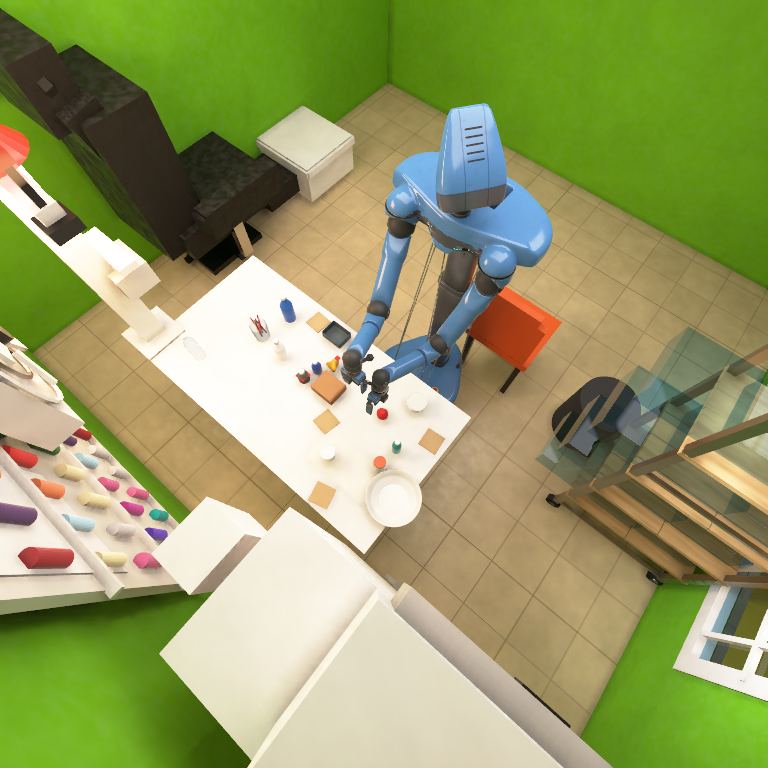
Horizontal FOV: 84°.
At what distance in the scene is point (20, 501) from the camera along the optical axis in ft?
3.130

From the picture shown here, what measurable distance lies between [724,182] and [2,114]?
14.909 ft

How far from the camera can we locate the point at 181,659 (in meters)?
0.777

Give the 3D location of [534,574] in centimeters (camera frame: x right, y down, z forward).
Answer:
(91.2, 115.5, 256.7)

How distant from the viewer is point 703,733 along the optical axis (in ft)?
5.447

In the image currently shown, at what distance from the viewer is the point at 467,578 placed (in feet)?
8.374

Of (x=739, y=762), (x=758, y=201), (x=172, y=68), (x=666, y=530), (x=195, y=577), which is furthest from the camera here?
(x=758, y=201)

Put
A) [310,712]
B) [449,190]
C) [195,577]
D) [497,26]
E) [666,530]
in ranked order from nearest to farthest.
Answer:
[310,712], [195,577], [449,190], [666,530], [497,26]

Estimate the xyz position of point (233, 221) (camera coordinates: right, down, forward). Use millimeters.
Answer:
(-1010, -1091, 2843)

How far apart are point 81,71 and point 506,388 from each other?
2.993 m

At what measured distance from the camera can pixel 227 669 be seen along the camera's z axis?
772 mm

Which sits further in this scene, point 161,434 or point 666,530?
point 161,434

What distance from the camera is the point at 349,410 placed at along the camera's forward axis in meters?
2.168

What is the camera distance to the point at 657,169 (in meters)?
3.321

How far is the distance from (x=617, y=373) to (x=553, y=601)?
1.652 metres

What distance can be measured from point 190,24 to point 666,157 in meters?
3.432

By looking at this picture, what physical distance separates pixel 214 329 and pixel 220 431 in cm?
84.8

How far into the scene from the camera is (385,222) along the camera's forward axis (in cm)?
364.0

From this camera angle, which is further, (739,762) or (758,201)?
(758,201)

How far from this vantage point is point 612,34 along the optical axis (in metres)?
2.900

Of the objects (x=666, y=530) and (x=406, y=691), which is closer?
(x=406, y=691)

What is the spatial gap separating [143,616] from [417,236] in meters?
3.210

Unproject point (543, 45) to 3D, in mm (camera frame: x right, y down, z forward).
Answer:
(1212, -2572, 3217)
